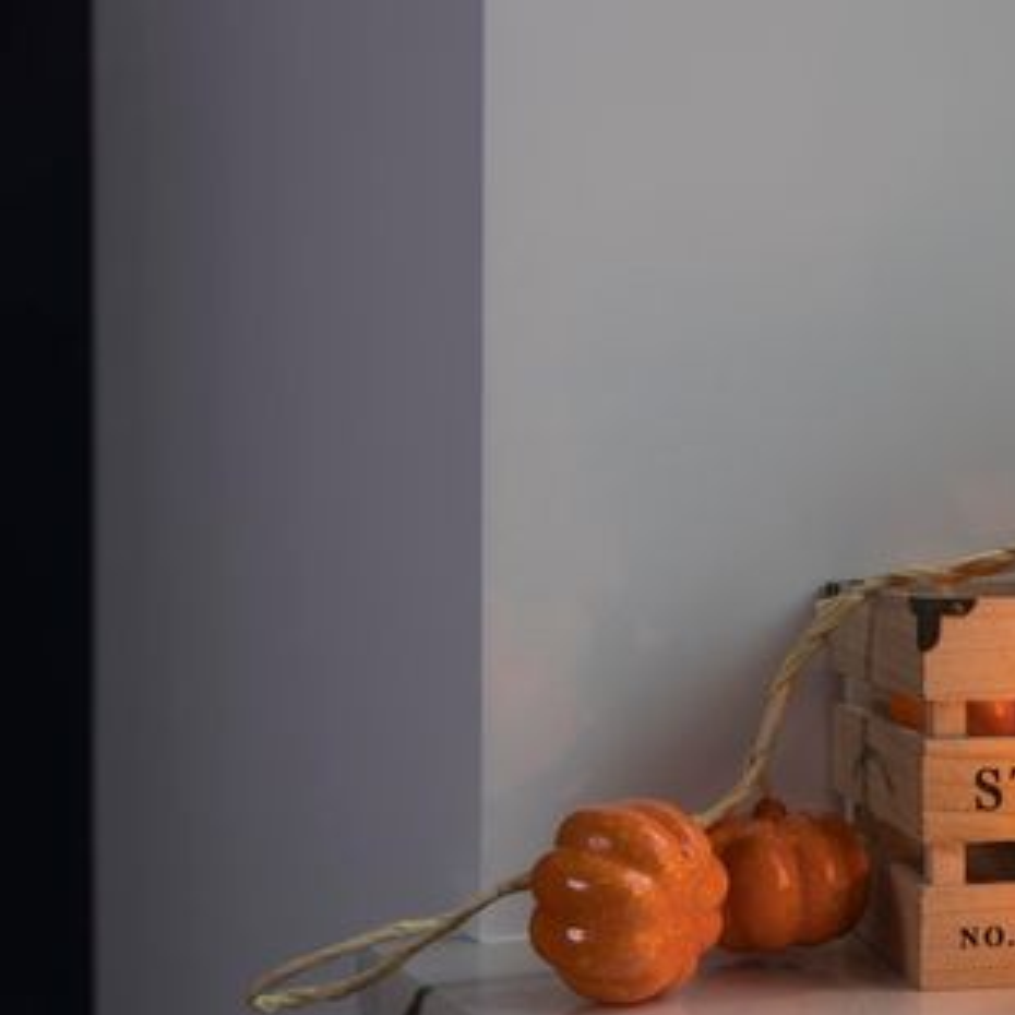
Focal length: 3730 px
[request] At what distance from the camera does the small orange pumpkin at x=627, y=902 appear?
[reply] It's roughly 142.0 centimetres from the lens.
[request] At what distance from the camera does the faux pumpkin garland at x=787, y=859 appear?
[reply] It's roughly 150.2 centimetres from the lens.
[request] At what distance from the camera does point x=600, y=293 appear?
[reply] It's roughly 162.8 centimetres from the lens.
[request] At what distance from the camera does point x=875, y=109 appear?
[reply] It's roughly 168.8 centimetres from the lens.
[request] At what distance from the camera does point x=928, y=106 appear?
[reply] It's roughly 170.0 centimetres from the lens.
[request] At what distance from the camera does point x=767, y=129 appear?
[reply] It's roughly 166.3 centimetres from the lens.
